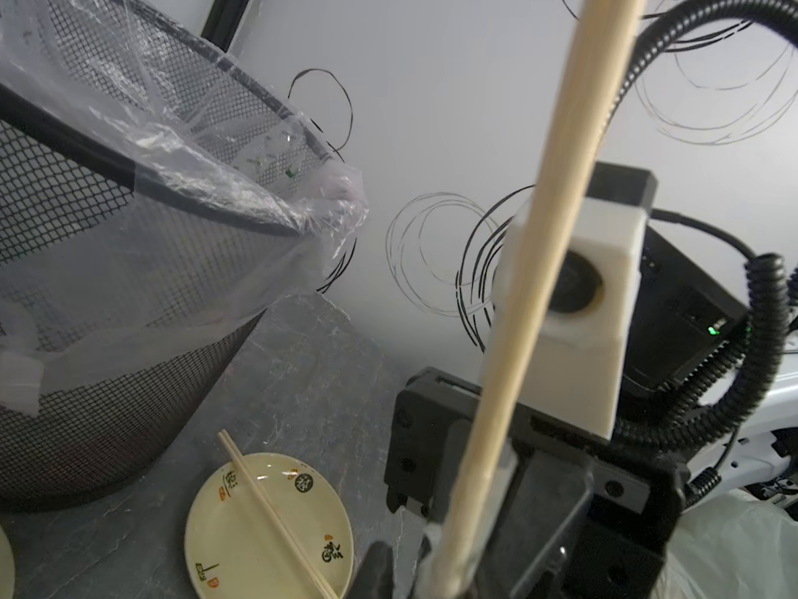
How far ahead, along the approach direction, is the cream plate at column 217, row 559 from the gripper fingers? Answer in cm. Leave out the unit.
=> 15.4
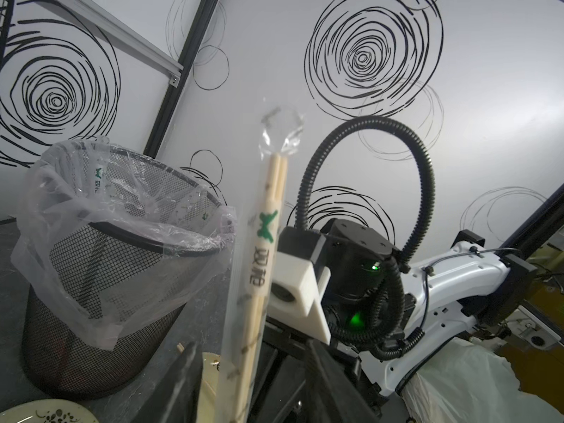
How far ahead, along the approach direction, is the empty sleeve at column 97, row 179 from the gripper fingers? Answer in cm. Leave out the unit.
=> 25.3
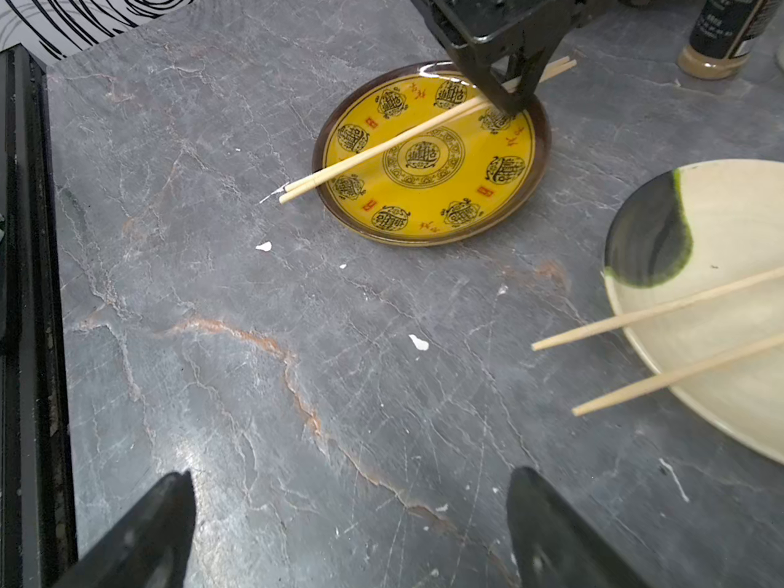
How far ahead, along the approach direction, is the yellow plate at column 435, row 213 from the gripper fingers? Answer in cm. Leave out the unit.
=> 17.7
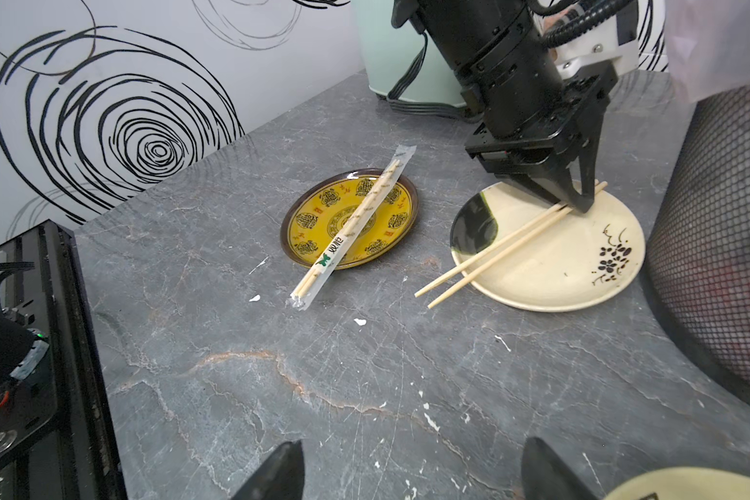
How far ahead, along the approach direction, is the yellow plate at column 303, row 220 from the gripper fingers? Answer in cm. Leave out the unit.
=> 28.9
